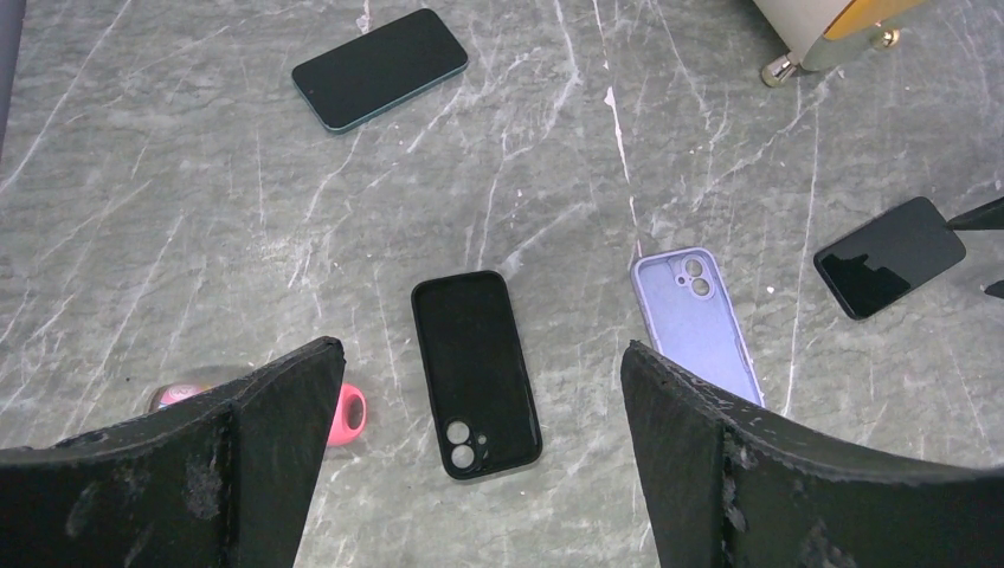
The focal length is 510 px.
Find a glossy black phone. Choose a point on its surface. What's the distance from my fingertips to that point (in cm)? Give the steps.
Where the fingertips would meet: at (479, 347), depth ~ 14.9 cm
Glossy black phone: at (880, 263), depth ~ 47.1 cm
Forward = object depth - fingertip depth = 47.1 - 14.9 = 32.2 cm
Right of the fingertips ~ 36.0 cm
Down from the fingertips ~ -4.0 cm
Straight-line distance = sqrt(forward**2 + right**2 + down**2) = sqrt(32.2**2 + 36.0**2 + (-4.0)**2) = 48.5 cm
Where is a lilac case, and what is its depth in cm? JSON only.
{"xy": [692, 324], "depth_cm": 43.2}
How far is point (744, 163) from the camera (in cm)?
48.3
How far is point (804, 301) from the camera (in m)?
0.454
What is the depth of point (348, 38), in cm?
45.9
